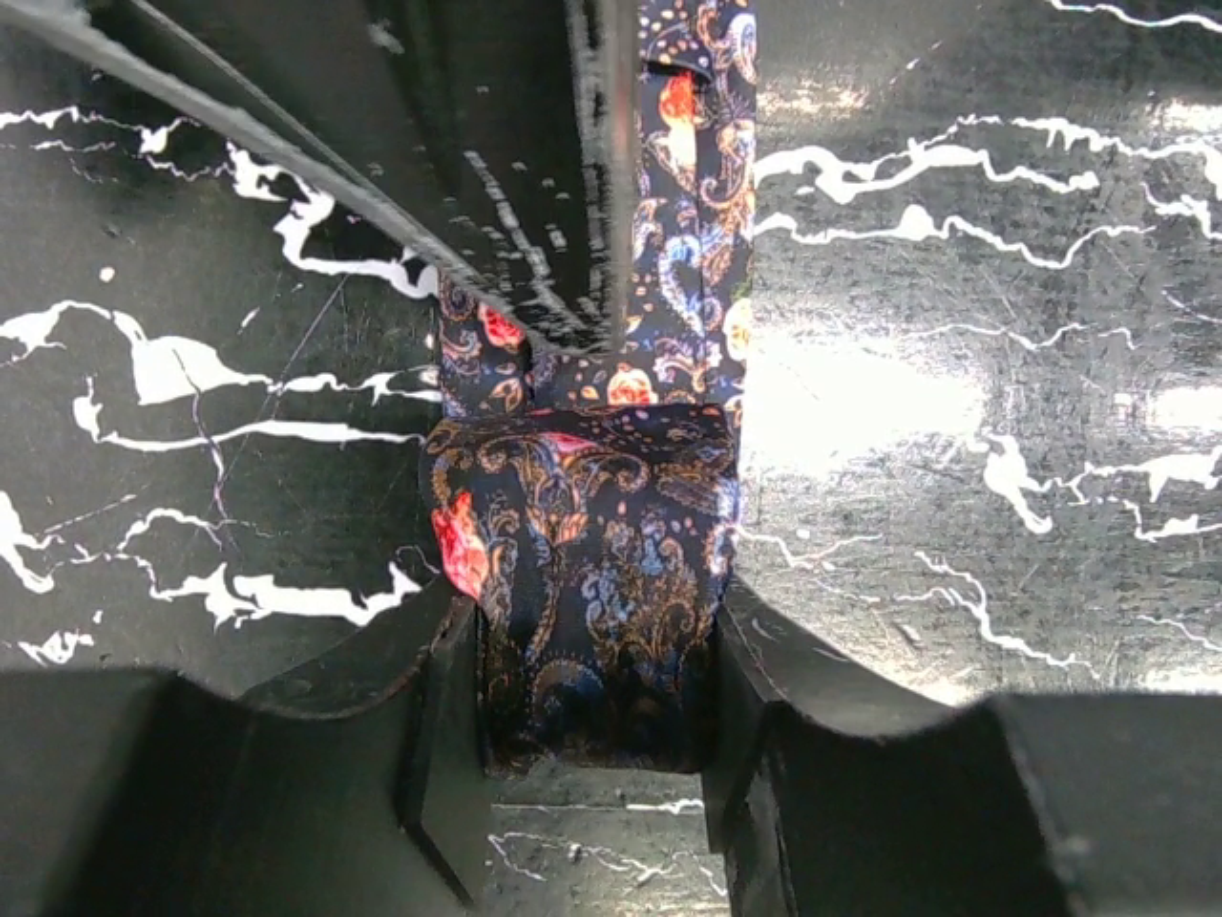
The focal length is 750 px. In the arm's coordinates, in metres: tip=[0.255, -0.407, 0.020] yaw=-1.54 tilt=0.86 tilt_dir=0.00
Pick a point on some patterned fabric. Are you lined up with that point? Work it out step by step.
Patterned fabric: pixel (579, 486)
Spot straight below the gripper: (604, 562)
Gap right in the image ≈ -0.006 m
Gap up in the image ≈ 0.016 m
Image right, in the arm's axes = (cos(yaw), sin(yaw)) = (cos(-1.54), sin(-1.54)) = (0.031, -1.000)
Image up, in the arm's axes = (-sin(yaw), cos(yaw)) = (1.000, 0.031)
Move = gap right × image right + gap up × image up = -0.006 × (0.031, -1.000) + 0.016 × (1.000, 0.031) = (0.016, 0.006) m
Target = tip + move = (0.255, -0.407) + (0.016, 0.006) = (0.271, -0.401) m
Distance to move = √(0.016² + 0.006²) = 0.017 m
Lined up (within 0.02 m)? 0.017 < 0.02, so yes
